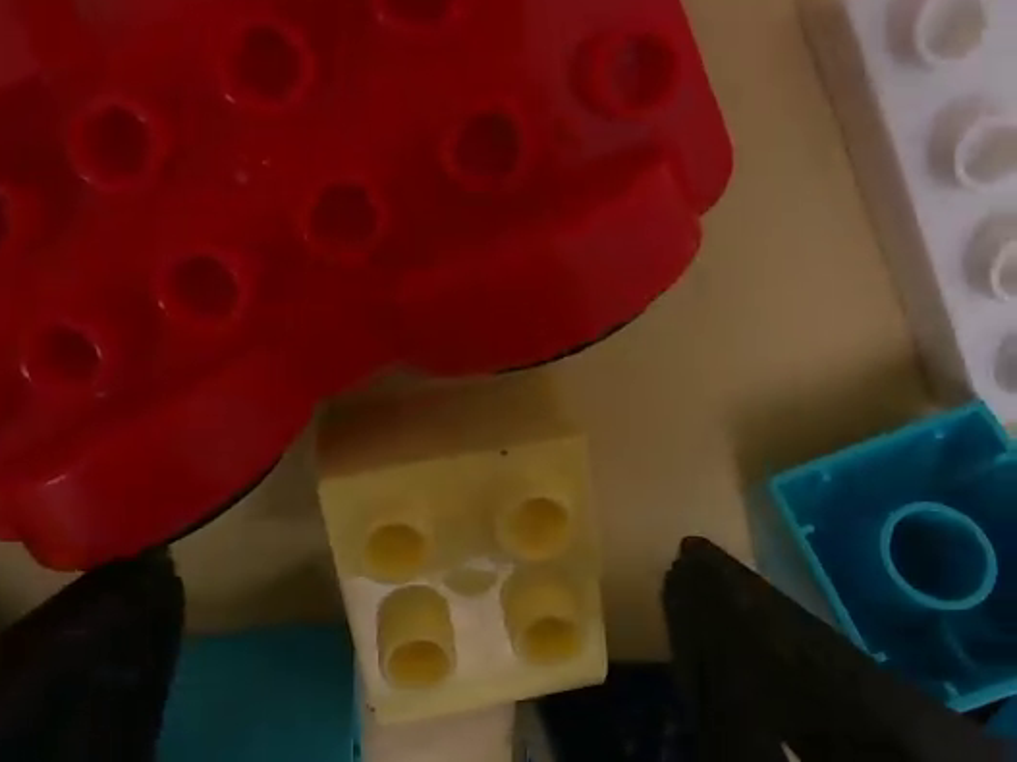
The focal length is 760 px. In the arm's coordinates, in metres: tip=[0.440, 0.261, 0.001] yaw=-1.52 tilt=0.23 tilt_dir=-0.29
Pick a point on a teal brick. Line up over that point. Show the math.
Teal brick: at (919, 548)
Spot straight below the gripper: (419, 579)
Error right in the image ≈ 0.070 m
Error up in the image ≈ -0.002 m
Image right, in the arm's axes = (cos(yaw), sin(yaw)) = (cos(-1.52), sin(-1.52)) = (0.051, -0.999)
Image up, in the arm's axes = (-sin(yaw), cos(yaw)) = (0.999, 0.051)
Move = error right × image right + error up × image up = 0.070 × (0.051, -0.999) + (-0.002) × (0.999, 0.051) = (0.002, -0.070) m
Target = tip + move = (0.440, 0.261) + (0.002, -0.070) = (0.442, 0.191) m
Length of the move = √(0.002² + (-0.070)²) = 0.070 m
Already lined up (within 0.02 m)? 0.070 ≥ 0.02, so no
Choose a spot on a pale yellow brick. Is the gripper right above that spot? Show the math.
Pale yellow brick: at (469, 562)
Spot straight below the gripper: (419, 579)
Error right in the image ≈ 0.005 m
Error up in the image ≈ 0.004 m
Image right, in the arm's axes = (cos(yaw), sin(yaw)) = (cos(-1.52), sin(-1.52)) = (0.051, -0.999)
Image up, in the arm's axes = (-sin(yaw), cos(yaw)) = (0.999, 0.051)
Move = error right × image right + error up × image up = 0.005 × (0.051, -0.999) + 0.004 × (0.999, 0.051) = (0.004, -0.005) m
Target = tip + move = (0.440, 0.261) + (0.004, -0.005) = (0.444, 0.256) m
Length of the move = √(0.004² + (-0.005)²) = 0.006 m
Lined up (within 0.02 m)? 0.006 < 0.02, so yes
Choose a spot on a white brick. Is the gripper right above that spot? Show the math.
White brick: at (940, 128)
Spot straight below the gripper: (419, 579)
Error right in the image ≈ 0.067 m
Error up in the image ≈ 0.055 m
Image right, in the arm's axes = (cos(yaw), sin(yaw)) = (cos(-1.52), sin(-1.52)) = (0.051, -0.999)
Image up, in the arm's axes = (-sin(yaw), cos(yaw)) = (0.999, 0.051)
Move = error right × image right + error up × image up = 0.067 × (0.051, -0.999) + 0.055 × (0.999, 0.051) = (0.058, -0.064) m
Target = tip + move = (0.440, 0.261) + (0.058, -0.064) = (0.498, 0.197) m
Length of the move = √(0.058² + (-0.064)²) = 0.086 m
Lined up (within 0.02 m)? 0.086 ≥ 0.02, so no
